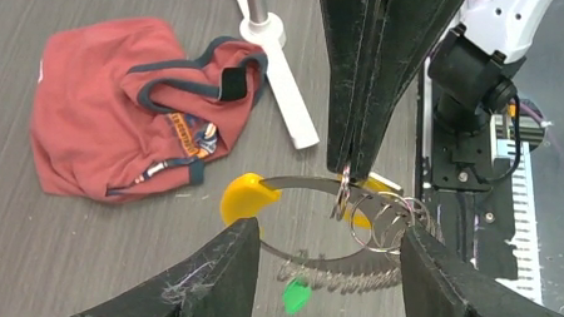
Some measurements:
How far apart, point to point, are the crumpled red garment located at (122, 128) and the white stand located at (266, 30)? Measure in cm.
Somewhere around 21 centimeters.
